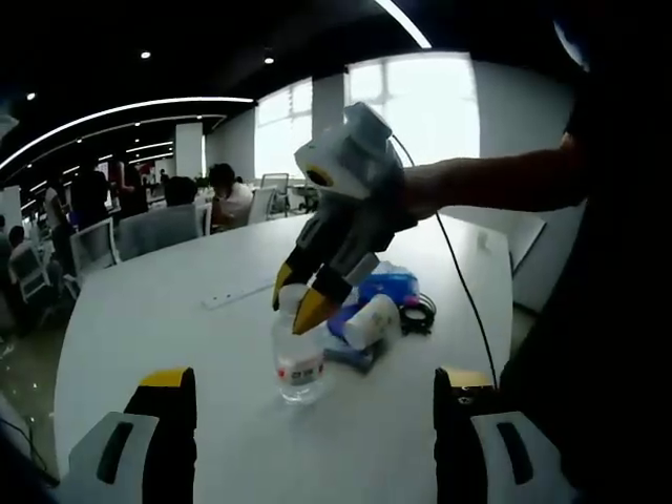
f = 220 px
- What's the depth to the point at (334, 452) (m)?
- About 0.199 m.
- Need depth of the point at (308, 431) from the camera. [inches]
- About 8.9 in.
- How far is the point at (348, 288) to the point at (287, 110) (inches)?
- About 163.6 in.
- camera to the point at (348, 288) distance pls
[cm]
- About 19.9 cm.
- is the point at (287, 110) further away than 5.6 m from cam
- Nope.
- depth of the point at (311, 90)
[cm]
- About 273.5 cm.
